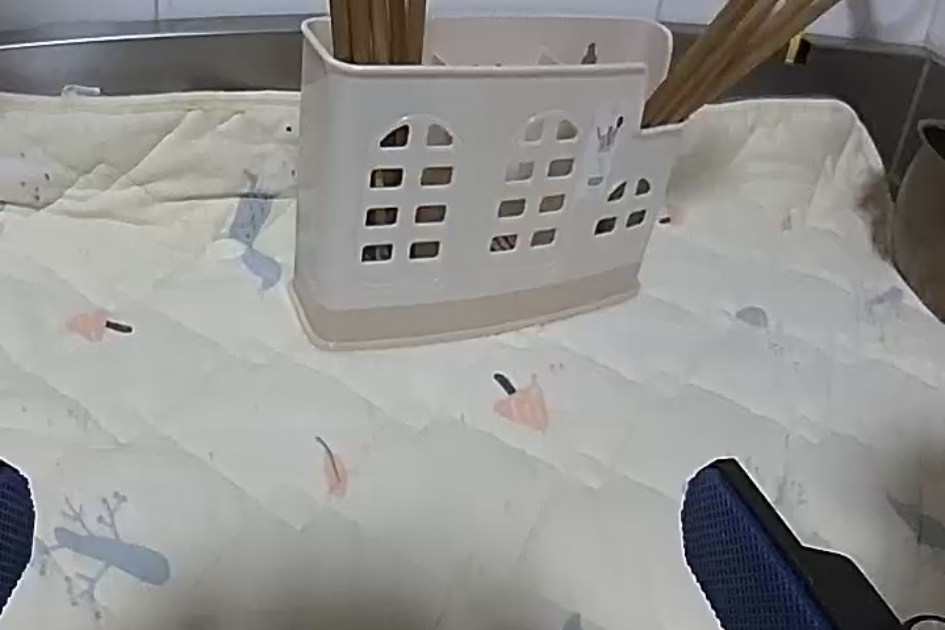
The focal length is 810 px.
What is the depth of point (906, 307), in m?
0.443
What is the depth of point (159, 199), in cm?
43.6
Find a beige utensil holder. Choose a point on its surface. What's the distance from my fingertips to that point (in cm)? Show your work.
Where the fingertips would meet: pixel (356, 449), depth ≈ 13.1 cm
Beige utensil holder: pixel (484, 187), depth ≈ 35.5 cm
Forward = object depth - fingertip depth = 35.5 - 13.1 = 22.4 cm
Right of the fingertips ≈ 5.6 cm
Down from the fingertips ≈ -5.7 cm
Distance = √(forward² + right² + down²) = √(22.4² + 5.6² + (-5.7)²) = 23.8 cm
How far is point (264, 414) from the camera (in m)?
0.342
